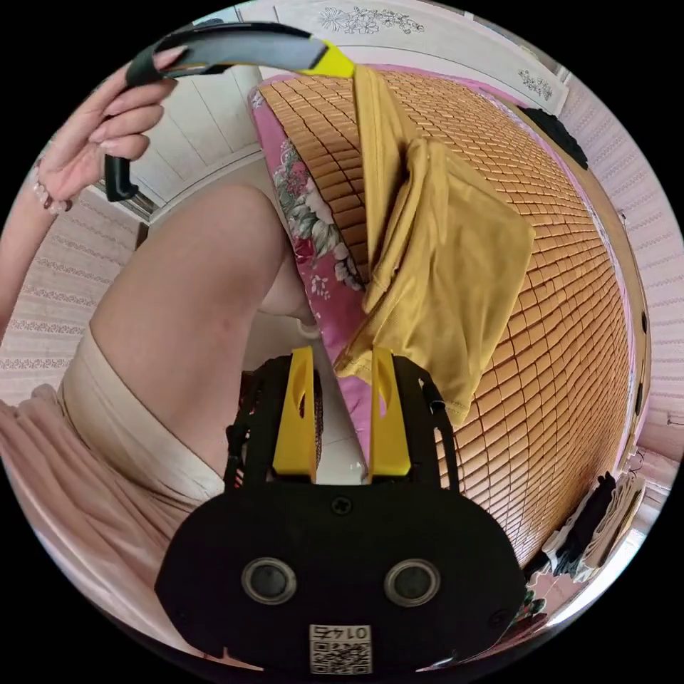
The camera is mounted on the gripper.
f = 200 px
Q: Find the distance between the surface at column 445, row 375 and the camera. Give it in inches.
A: 7.0 in
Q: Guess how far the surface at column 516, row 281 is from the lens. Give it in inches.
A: 6.8 in
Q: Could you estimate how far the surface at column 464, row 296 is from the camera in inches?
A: 7.2 in
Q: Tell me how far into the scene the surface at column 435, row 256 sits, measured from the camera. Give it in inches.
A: 7.1 in
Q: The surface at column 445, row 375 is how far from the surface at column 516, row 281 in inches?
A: 5.8 in
